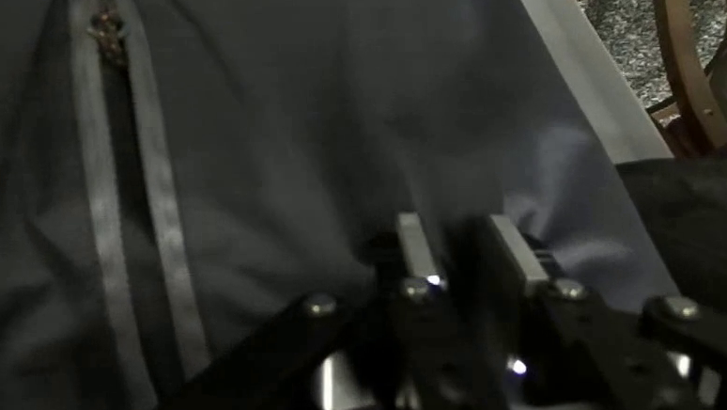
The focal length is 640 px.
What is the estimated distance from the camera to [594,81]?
1.133 feet

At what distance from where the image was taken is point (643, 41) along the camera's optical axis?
0.91 metres

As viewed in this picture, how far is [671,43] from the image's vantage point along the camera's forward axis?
2.334 ft

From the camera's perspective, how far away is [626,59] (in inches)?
36.63

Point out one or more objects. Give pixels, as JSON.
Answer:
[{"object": "open zip", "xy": [131, 151]}, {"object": "jacket", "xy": [299, 48]}]

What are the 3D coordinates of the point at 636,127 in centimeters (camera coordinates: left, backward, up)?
(-13.1, -31.7, 3.8)

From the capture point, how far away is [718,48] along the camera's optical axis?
0.84 meters

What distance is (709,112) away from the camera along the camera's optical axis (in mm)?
672

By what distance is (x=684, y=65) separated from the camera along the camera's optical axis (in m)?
0.70

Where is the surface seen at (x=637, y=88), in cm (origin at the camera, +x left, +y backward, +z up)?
(-40.4, -97.0, 17.3)

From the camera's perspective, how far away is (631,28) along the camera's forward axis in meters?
0.90
